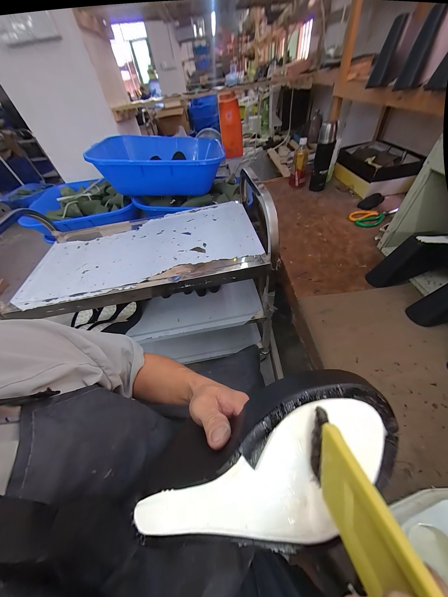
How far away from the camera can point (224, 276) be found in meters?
0.568

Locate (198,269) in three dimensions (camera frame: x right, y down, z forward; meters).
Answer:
(-0.081, -0.092, 0.596)

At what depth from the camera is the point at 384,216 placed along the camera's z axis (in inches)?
26.88

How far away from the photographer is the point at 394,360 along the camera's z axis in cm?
38.2

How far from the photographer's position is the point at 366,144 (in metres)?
0.872

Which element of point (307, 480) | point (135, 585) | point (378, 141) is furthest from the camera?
point (378, 141)

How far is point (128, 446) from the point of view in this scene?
0.727ft

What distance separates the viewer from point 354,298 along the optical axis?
0.483 meters

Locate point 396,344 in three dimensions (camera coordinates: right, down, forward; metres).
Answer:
(0.364, 0.097, 0.402)

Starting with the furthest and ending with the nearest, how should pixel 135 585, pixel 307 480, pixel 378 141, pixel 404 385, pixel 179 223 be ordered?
1. pixel 378 141
2. pixel 179 223
3. pixel 404 385
4. pixel 135 585
5. pixel 307 480

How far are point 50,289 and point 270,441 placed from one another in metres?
0.771

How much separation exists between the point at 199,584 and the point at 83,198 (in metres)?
1.445

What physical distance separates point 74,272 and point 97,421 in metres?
0.630

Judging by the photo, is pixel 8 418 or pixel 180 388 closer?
pixel 8 418

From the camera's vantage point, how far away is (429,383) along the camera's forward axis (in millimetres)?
350

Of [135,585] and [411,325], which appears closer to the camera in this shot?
[135,585]

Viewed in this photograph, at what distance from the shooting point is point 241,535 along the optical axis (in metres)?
0.126

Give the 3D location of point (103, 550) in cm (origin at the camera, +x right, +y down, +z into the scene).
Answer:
(-10.6, 22.2, 16.8)

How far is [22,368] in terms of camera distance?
18.5 cm

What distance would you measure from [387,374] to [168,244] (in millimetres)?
707

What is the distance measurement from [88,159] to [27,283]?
559 mm

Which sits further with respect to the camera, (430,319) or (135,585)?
(430,319)

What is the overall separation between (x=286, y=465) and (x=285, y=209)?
2.879 feet
